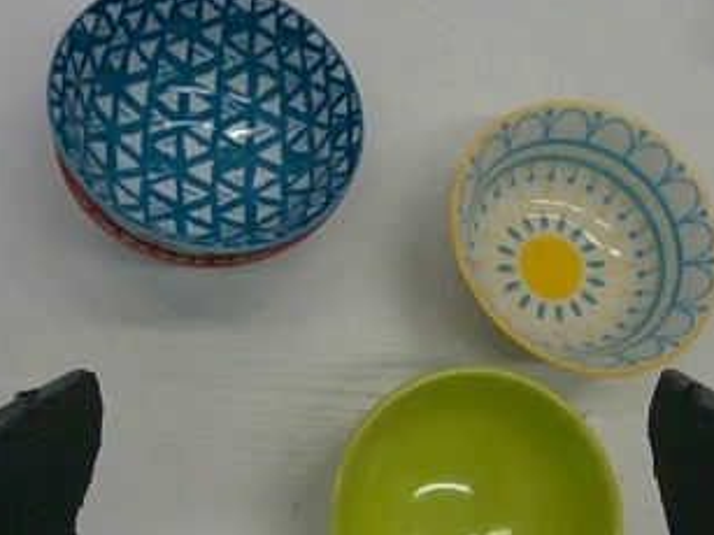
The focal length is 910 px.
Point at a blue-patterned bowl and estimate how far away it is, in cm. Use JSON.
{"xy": [205, 115], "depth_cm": 38.7}
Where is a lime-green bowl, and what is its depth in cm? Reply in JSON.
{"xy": [475, 498], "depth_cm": 37.2}
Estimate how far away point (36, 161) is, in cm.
38.8
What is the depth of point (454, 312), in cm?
41.3
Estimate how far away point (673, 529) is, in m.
0.136
